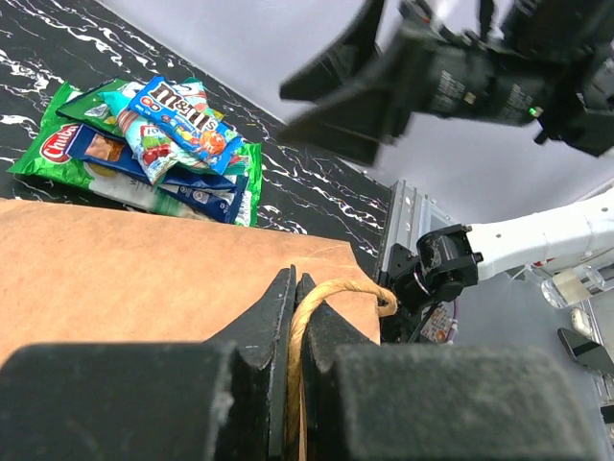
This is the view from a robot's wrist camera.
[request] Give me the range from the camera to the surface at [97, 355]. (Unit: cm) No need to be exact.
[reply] It's about 3 centimetres away.
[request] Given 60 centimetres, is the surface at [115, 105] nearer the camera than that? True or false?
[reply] true
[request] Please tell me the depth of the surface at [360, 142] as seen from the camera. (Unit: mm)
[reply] The depth is 285 millimetres.
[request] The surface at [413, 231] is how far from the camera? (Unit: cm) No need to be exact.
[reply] Approximately 71 centimetres.
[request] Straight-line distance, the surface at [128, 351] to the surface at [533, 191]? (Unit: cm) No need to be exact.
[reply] Straight line: 84 centimetres.
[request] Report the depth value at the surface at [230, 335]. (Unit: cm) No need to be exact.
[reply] Somewhere near 8 centimetres.
